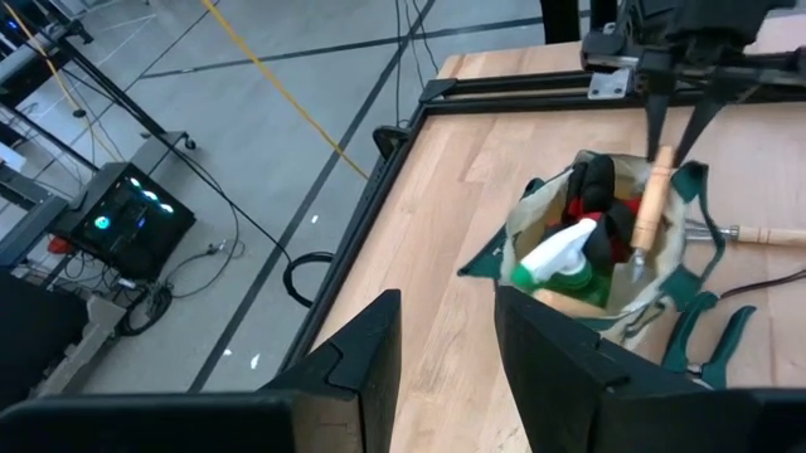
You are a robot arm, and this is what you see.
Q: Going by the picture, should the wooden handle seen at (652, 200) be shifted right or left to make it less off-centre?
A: left
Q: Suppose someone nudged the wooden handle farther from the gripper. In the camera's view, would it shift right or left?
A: right
